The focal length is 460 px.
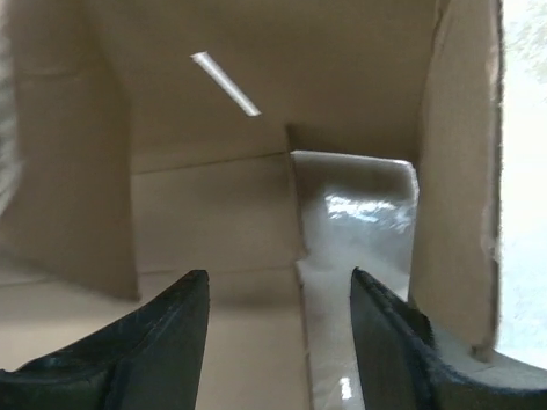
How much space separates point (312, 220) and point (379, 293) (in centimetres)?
12.5

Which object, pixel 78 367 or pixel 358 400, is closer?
pixel 78 367

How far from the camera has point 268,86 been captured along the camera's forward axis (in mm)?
173

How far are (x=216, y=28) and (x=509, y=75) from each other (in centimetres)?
16.0

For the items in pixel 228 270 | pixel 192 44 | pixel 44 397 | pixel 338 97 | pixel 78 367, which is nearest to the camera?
pixel 44 397

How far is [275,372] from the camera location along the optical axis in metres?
0.236

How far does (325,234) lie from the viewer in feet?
0.782

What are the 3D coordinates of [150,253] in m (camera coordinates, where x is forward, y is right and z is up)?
(0.258, -0.070, -0.027)

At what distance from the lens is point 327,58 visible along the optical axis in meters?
0.153

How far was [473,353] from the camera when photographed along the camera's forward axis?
0.259 ft

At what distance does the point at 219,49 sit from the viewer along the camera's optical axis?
151 millimetres

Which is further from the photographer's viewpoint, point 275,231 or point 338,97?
point 275,231

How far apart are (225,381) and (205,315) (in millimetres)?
121

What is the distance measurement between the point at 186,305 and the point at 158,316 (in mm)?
11

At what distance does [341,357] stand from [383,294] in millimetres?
127

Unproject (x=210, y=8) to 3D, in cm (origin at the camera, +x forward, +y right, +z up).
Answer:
(13.4, -1.8, 5.7)

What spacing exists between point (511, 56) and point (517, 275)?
10.9cm

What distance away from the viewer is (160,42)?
0.148 metres

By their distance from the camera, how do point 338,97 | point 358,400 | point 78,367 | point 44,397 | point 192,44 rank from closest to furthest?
1. point 44,397
2. point 78,367
3. point 192,44
4. point 338,97
5. point 358,400

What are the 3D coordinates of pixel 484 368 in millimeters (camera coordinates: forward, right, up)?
(69, 33, -26)

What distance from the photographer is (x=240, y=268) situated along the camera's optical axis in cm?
24.7

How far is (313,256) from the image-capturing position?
0.238m

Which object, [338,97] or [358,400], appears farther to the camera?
[358,400]
